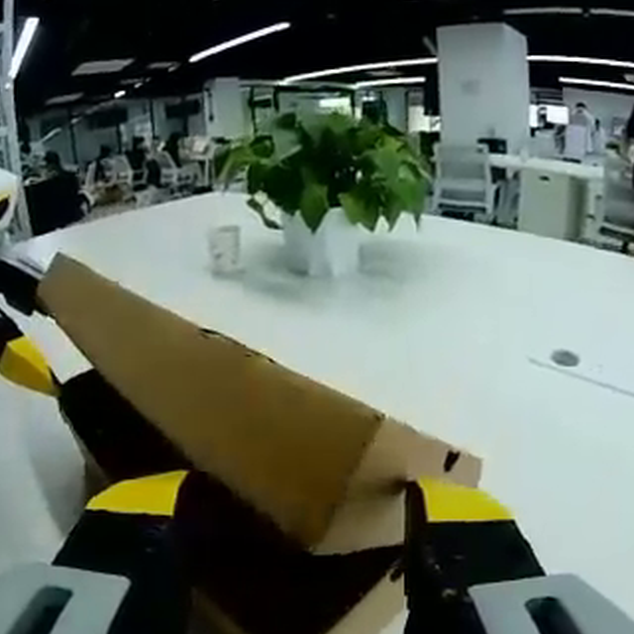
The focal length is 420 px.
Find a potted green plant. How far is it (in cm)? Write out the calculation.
Position in the image: (337, 175)
Opposite edges: (281, 116), (363, 230)
Size in the image = sqrt((363 - 281)^2 + (230 - 116)^2) = 140 px
Actual size ≈ 23.0 cm
Depth = focal length * actual size / size in the image = 420 * 23.0 / 140 = 69.0 cm
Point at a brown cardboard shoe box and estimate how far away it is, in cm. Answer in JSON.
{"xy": [298, 526], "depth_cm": 9.1}
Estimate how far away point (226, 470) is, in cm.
10.9
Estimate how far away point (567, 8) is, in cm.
339.7
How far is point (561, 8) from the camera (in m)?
3.436
